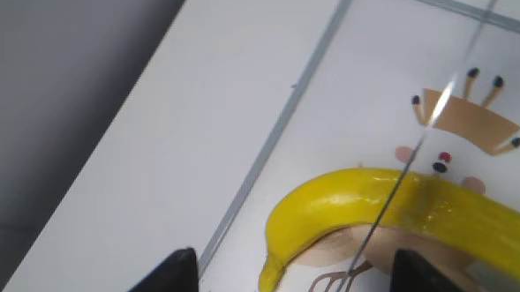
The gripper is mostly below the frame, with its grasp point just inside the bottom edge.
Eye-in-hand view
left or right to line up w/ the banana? Right
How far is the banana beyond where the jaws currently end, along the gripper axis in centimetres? 11.3 cm
